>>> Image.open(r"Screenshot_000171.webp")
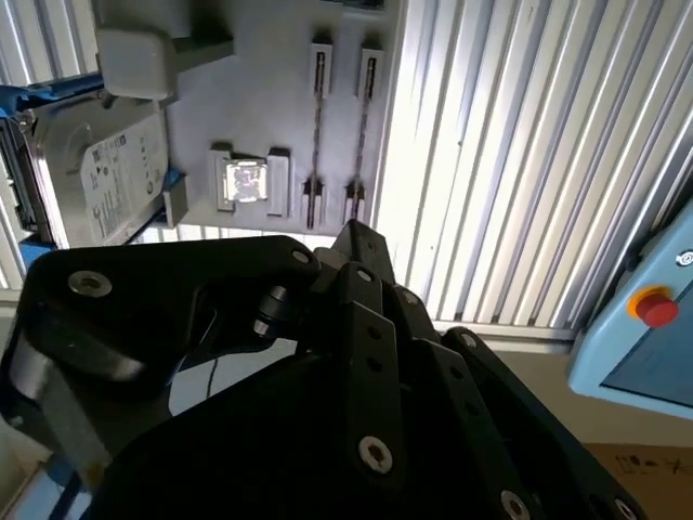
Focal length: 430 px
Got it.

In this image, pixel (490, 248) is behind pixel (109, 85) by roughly 207 millimetres.
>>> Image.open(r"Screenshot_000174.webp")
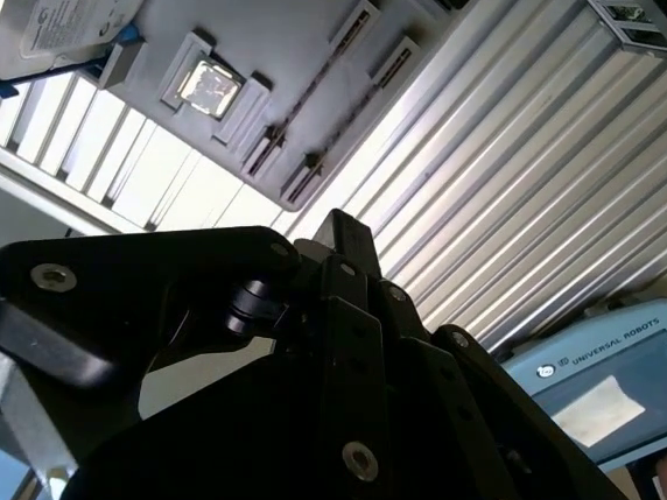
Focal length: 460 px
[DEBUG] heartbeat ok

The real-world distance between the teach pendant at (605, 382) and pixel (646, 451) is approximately 156 millimetres.
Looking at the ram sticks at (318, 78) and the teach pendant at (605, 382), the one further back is the teach pendant.
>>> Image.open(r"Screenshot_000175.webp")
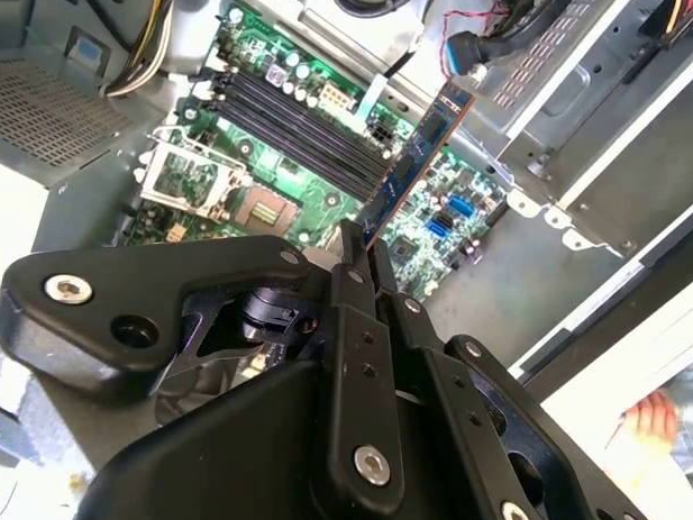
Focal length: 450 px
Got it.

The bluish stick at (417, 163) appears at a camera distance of 142 millimetres.
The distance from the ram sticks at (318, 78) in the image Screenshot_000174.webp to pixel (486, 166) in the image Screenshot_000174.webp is 149 millimetres.
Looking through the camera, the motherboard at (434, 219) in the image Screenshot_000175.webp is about 351 millimetres away.
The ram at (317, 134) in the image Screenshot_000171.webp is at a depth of 339 millimetres.
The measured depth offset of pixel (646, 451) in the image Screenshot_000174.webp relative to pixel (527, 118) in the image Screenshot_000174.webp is 171 millimetres.
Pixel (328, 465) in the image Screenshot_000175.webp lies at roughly 60 millimetres from the camera.
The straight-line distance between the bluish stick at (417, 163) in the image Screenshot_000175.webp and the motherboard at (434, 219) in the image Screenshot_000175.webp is 214 millimetres.
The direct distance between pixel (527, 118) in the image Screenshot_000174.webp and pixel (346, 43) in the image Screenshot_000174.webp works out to 152 millimetres.
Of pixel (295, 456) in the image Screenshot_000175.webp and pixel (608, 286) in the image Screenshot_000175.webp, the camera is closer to pixel (295, 456) in the image Screenshot_000175.webp.
